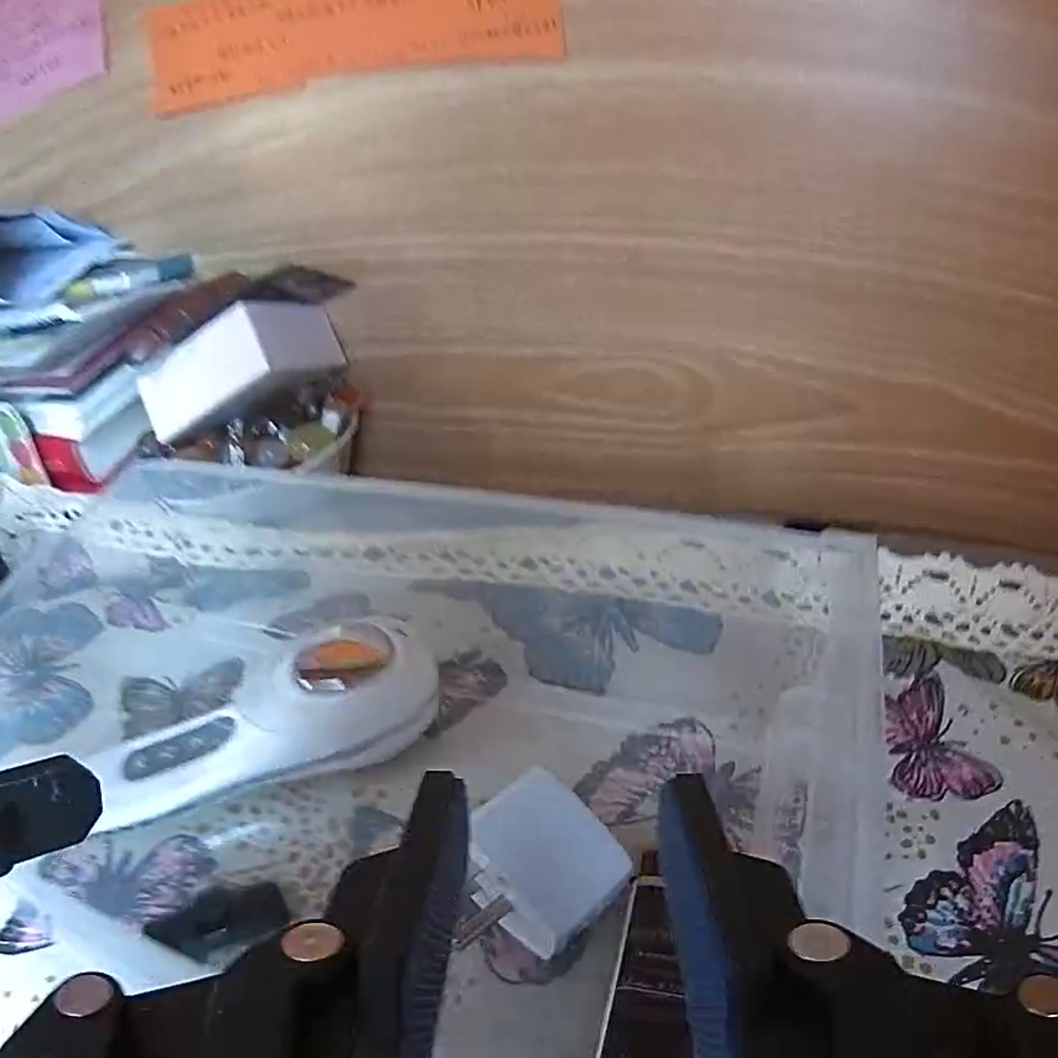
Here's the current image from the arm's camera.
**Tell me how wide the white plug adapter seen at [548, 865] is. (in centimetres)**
Around 3.9 cm.

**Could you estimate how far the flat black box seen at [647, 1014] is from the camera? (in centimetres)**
Around 16.3 cm.

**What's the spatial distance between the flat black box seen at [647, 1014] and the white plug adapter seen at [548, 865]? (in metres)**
Around 0.044 m.

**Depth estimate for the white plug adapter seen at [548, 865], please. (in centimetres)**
Around 17.4 cm.

